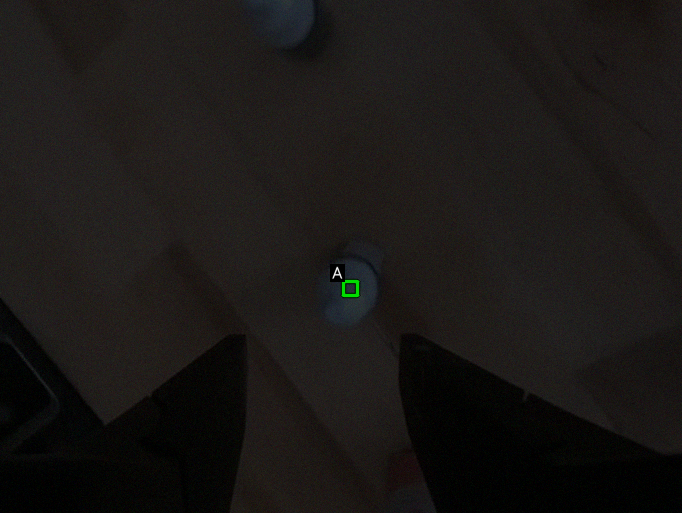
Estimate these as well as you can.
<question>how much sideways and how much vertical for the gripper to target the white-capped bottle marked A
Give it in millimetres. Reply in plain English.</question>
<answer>In its own frame, the gripper should go toward the white-capped bottle marked A by 8 mm to the right and 5 mm up.</answer>
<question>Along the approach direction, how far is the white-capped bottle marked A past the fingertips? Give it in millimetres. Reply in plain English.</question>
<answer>The remaining forward travel before the fingers are even with the white-capped bottle marked A is 25 mm.</answer>
